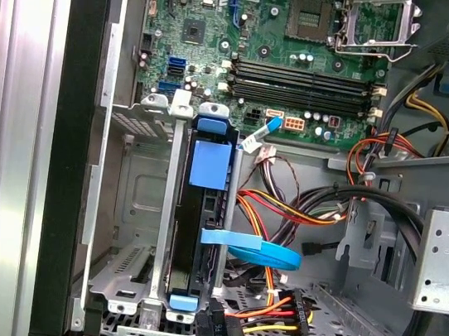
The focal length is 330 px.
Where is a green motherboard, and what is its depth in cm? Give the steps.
Location: (272, 39)
Edge pixels: (140, 48), (384, 81)
Size in the image = √((384 - 140)² + (81 - 48)²) = 246 px
Physical size ≈ 24.1 cm
Distance = focal length × physical size / size in the image = 330 × 24.1 / 246 = 32.3 cm
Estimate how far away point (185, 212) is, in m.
0.193
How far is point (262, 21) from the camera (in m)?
0.317
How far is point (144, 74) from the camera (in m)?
0.318
